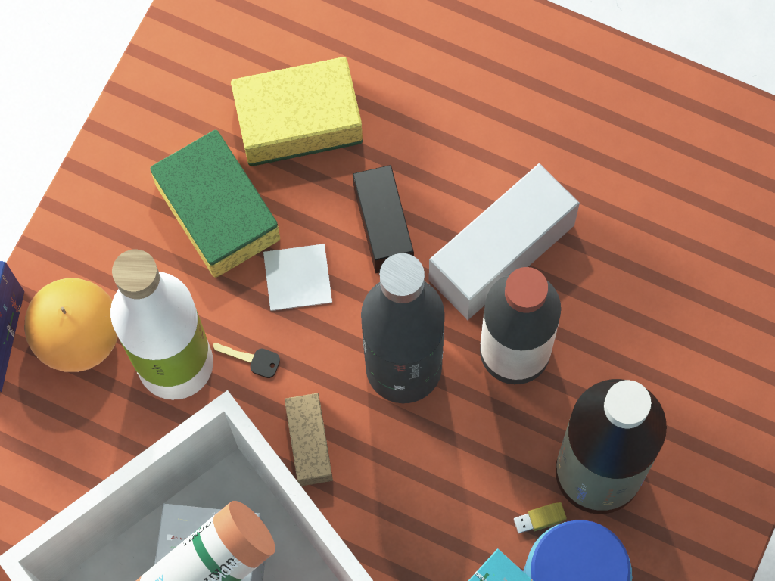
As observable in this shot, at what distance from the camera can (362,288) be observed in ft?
5.002

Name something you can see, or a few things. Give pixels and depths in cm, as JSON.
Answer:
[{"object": "key", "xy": [255, 360], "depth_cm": 150.4}, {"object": "sponge", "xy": [216, 203], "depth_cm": 150.8}]

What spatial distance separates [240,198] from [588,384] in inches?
12.19

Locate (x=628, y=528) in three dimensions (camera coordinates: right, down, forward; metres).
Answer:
(0.184, 0.182, 1.463)

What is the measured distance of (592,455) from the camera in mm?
1321

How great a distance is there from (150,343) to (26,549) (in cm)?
16.8

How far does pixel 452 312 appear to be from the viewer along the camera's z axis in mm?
1518

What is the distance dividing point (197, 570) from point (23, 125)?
3.683ft

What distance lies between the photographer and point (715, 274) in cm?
152.4

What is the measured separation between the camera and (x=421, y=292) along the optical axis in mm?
1304

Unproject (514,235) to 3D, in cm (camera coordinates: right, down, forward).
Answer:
(9.8, -4.2, 147.9)

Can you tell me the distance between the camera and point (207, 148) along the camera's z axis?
152.2cm

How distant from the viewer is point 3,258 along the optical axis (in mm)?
2262

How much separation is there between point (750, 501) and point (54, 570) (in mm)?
529

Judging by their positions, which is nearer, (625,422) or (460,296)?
(625,422)

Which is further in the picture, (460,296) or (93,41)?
(93,41)

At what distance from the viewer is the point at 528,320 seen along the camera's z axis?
1.372 meters
